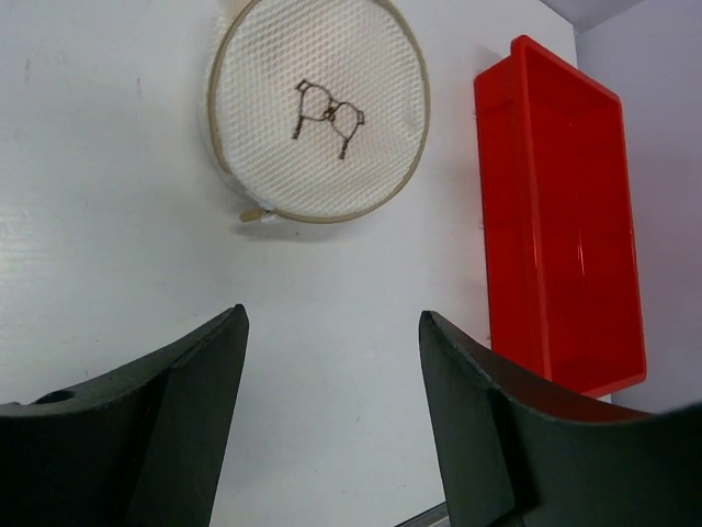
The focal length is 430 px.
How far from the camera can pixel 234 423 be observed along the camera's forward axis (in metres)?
0.325

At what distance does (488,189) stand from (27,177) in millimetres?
462

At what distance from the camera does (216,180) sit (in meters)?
0.333

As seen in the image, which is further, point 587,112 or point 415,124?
point 587,112

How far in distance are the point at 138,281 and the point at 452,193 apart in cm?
35.6

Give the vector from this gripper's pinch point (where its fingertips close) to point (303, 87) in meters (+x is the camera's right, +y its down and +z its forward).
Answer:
(-0.024, -0.134, 0.130)

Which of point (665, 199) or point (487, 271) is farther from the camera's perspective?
point (665, 199)

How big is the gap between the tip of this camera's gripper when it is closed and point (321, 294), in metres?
0.235

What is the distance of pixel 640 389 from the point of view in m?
0.736

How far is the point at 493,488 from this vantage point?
0.075 meters

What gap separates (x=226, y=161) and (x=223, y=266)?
0.089 m

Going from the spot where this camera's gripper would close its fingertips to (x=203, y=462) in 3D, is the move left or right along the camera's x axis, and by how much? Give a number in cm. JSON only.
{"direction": "left", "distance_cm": 3.1}

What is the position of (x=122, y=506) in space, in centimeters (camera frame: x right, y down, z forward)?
(-3.8, 4.1, 7.2)

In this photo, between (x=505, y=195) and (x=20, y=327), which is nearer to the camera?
(x=20, y=327)

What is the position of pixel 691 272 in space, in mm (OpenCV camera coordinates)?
(545, 10, 676)

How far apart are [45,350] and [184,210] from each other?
0.414 ft

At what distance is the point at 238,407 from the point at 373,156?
215mm

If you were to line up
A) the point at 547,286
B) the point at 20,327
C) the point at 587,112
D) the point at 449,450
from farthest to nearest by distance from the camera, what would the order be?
the point at 587,112
the point at 547,286
the point at 20,327
the point at 449,450

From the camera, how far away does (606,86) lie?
773mm

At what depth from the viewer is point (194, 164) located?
32.3 cm

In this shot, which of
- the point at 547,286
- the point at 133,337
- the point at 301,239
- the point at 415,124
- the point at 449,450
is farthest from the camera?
the point at 547,286

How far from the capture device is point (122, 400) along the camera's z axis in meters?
0.073

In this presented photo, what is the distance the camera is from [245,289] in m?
0.340

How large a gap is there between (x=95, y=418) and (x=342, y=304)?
13.18 inches

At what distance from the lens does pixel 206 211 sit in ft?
1.069

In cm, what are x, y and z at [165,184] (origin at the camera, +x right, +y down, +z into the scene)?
(-13.3, -5.9, 30.9)

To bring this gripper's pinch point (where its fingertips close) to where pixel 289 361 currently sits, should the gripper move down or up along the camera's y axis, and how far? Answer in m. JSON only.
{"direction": "down", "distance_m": 0.062}
